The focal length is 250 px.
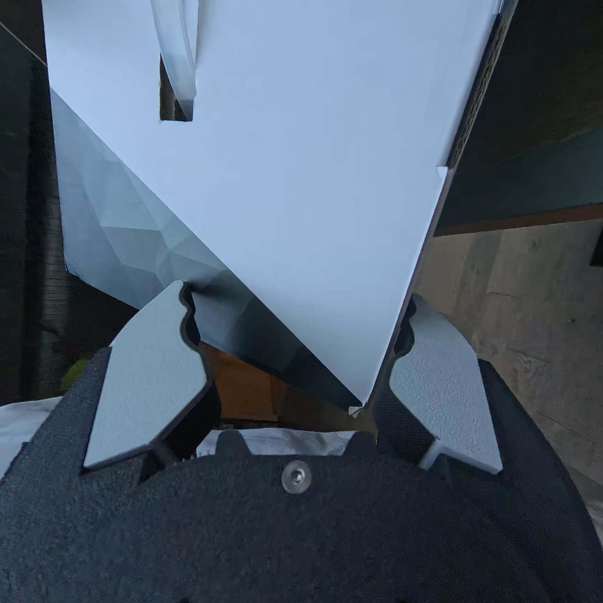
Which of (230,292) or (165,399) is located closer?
(165,399)

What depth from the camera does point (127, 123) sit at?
0.116 metres

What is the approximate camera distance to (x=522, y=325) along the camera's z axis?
99.5 cm

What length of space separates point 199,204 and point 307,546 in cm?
11.7

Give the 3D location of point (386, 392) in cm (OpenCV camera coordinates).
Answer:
(2.4, 2.5, 7.0)

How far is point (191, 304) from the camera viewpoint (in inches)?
4.51

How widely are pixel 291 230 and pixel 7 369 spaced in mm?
2773

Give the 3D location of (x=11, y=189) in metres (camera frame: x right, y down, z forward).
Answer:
(-1.788, -0.688, 1.558)

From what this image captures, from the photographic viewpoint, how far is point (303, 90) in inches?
3.29

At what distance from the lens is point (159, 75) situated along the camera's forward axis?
4.08 inches

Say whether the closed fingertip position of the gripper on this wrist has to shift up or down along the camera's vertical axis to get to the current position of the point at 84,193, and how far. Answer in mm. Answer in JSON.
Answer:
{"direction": "up", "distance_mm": 51}

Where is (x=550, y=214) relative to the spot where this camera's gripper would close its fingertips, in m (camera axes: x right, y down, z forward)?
(0.189, -0.056, 0.048)

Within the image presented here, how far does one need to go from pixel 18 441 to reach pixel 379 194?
0.372m

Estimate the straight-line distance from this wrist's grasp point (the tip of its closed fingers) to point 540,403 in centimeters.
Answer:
119.9

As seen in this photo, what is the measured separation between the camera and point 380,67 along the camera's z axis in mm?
74

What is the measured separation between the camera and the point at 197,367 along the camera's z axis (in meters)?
0.075

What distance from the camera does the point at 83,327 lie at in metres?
2.470

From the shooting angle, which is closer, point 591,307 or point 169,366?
point 169,366

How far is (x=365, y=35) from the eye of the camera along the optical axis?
2.88 inches

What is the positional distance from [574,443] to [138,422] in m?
1.234

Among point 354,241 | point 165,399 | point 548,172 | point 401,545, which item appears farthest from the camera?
point 548,172

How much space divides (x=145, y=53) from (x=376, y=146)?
0.106 meters

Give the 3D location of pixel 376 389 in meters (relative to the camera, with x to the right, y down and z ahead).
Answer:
(0.031, 0.036, 0.104)

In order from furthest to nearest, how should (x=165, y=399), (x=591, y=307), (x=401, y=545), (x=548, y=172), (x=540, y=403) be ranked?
1. (x=540, y=403)
2. (x=591, y=307)
3. (x=548, y=172)
4. (x=165, y=399)
5. (x=401, y=545)

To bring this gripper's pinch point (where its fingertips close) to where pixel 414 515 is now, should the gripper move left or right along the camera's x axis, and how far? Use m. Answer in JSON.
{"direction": "right", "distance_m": 0.022}

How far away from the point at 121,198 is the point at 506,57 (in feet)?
1.110

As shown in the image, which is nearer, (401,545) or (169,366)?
(401,545)
